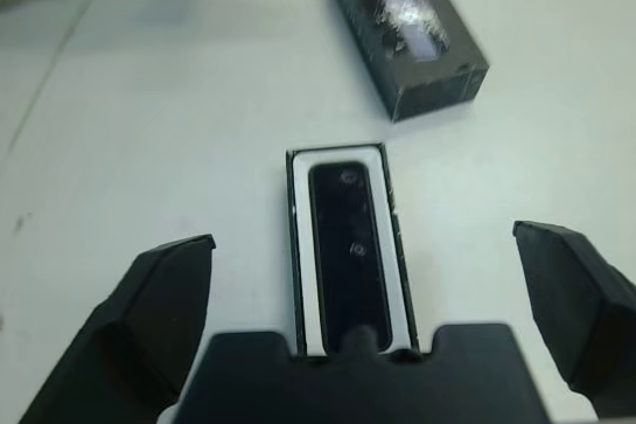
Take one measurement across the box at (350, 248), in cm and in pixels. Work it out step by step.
True size ≈ 4.9 cm
Edges: (292, 253), (402, 245)
Size in pixels = sqrt((402 - 292)^2 + (253 - 245)^2) = 110 px
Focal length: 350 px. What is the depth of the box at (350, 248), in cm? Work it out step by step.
Depth = focal length * true size / size in pixels = 350 * 4.9 / 110 = 15.6 cm
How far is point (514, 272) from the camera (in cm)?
17.8
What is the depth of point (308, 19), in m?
0.226
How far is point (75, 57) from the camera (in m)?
0.204
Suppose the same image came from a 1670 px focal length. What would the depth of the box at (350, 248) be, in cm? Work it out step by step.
Depth = focal length * true size / size in pixels = 1670 * 4.9 / 110 = 74.4 cm
